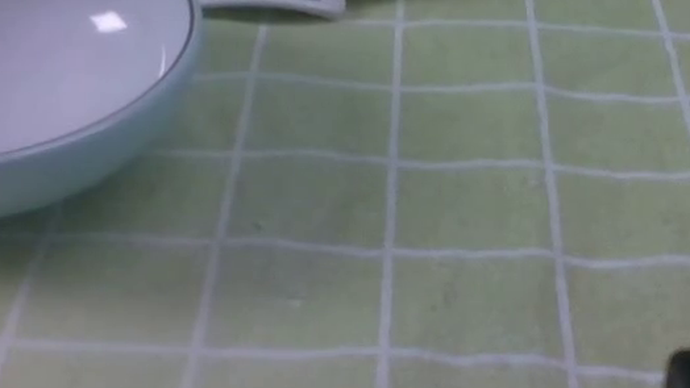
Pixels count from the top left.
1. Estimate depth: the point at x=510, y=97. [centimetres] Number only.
33.7
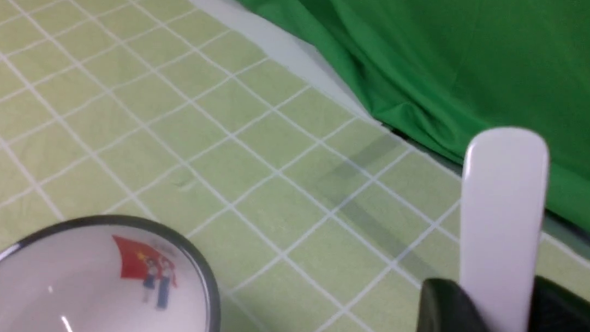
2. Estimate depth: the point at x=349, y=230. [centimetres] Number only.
27.1
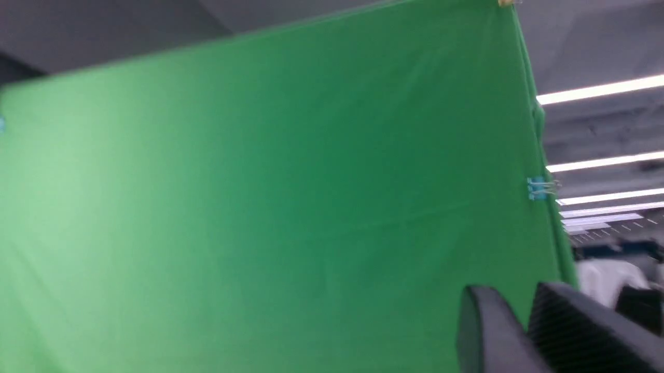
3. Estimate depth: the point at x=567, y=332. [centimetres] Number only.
10.4
